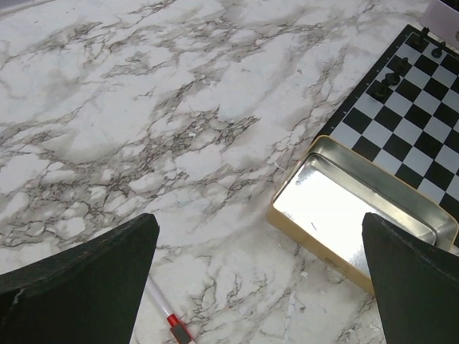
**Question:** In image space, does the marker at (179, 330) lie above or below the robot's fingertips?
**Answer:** Below

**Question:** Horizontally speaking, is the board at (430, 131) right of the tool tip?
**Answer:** Yes

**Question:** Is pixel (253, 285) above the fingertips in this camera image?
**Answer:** No

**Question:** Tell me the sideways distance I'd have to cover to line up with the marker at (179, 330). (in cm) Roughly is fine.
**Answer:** 9 centimeters to the left

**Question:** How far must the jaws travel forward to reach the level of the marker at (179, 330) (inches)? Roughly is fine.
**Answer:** 1 inch

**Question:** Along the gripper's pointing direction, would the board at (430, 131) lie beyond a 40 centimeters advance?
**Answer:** No

